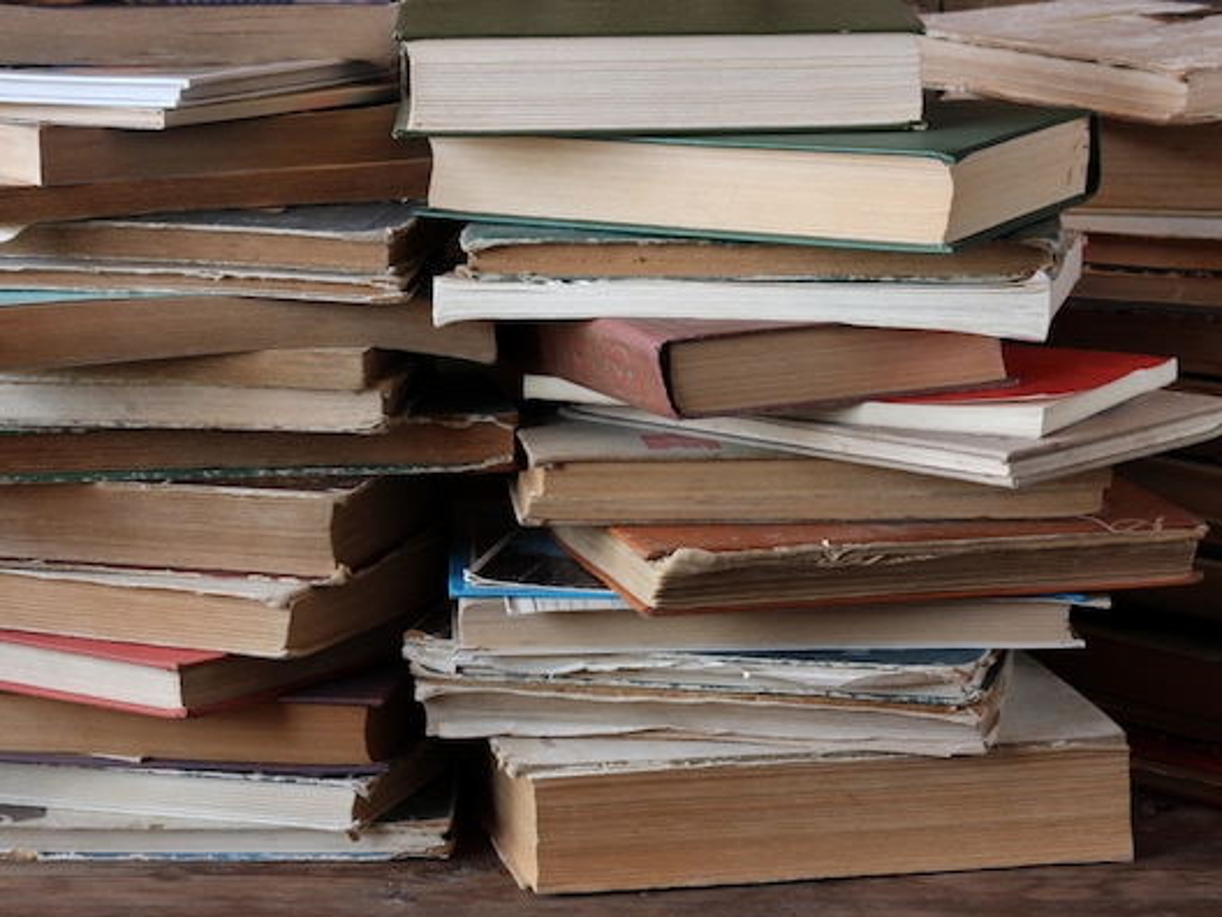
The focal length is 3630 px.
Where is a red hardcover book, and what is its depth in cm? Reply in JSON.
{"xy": [892, 556], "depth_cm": 122.2}
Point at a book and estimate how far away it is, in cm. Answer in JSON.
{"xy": [788, 181], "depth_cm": 122.0}
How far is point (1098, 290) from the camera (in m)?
1.40
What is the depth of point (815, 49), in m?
1.22
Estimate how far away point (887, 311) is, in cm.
121.8
